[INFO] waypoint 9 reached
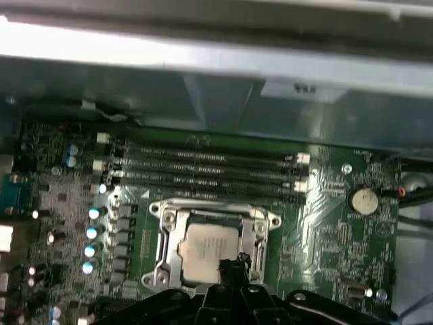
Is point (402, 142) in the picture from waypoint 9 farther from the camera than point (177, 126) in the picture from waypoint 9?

No

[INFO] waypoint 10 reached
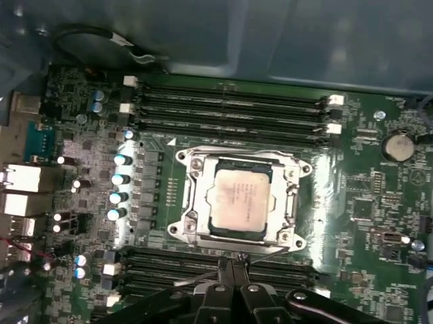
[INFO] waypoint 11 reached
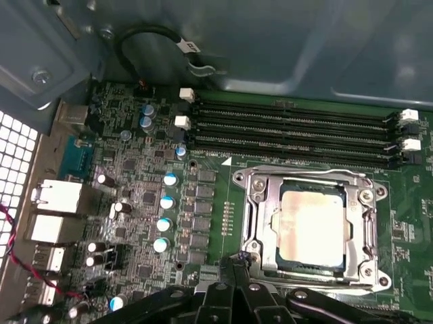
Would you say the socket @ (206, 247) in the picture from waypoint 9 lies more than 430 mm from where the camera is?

No

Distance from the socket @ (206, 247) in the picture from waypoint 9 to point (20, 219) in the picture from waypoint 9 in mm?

143 mm

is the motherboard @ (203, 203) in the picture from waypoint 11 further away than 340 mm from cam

No

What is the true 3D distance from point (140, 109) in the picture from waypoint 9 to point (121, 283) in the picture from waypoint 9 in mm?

136 mm

